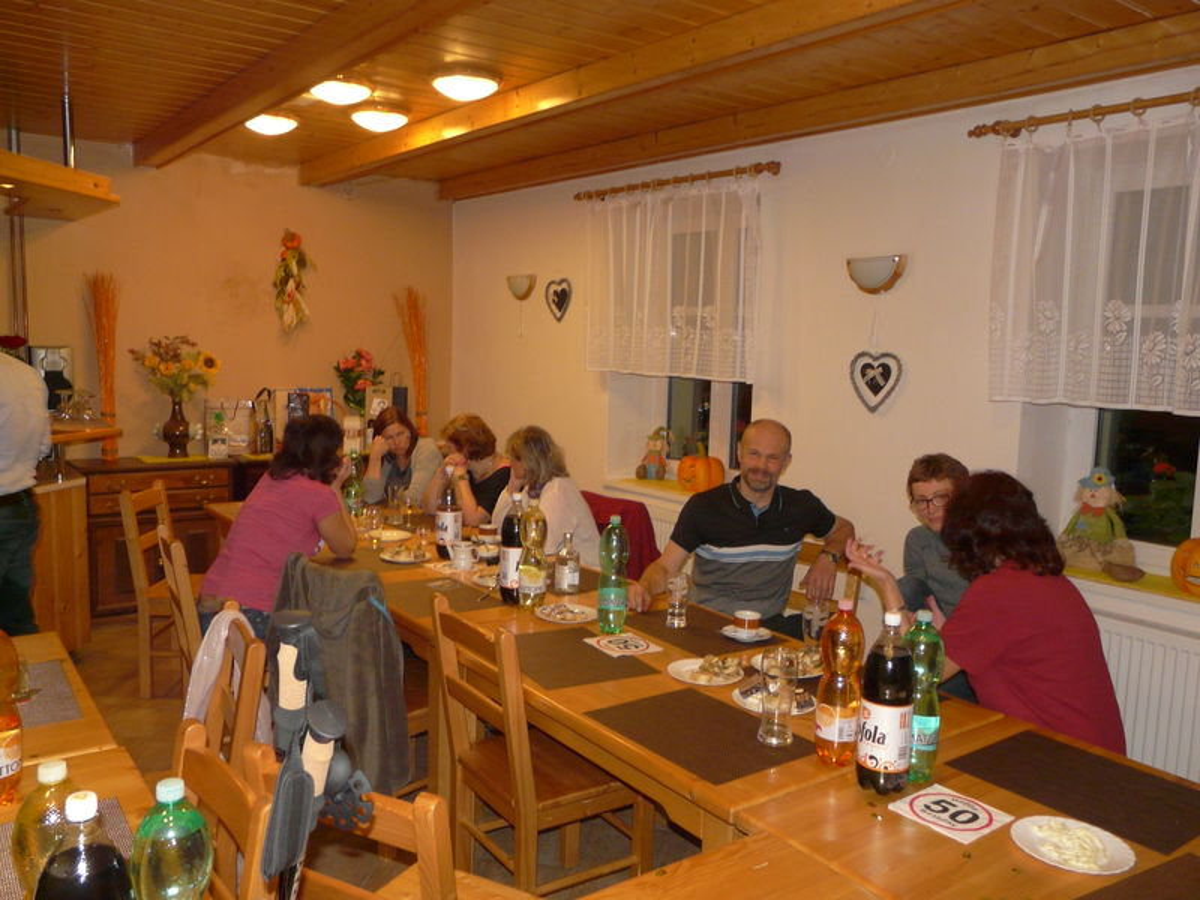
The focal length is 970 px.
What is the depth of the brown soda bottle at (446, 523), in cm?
365.9
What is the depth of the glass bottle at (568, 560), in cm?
326.7
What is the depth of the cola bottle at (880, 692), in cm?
184.4
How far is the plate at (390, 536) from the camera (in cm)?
393.0
